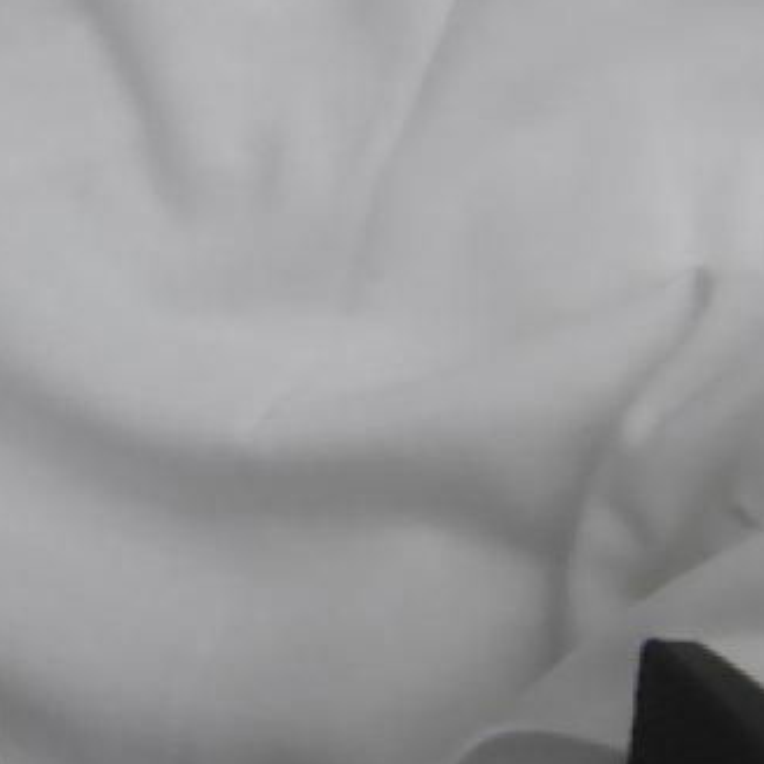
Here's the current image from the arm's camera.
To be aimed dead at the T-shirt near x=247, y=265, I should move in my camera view up.
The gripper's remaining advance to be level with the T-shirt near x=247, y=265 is 10.1 cm.
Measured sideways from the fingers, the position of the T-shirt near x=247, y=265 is 0.9 cm left.
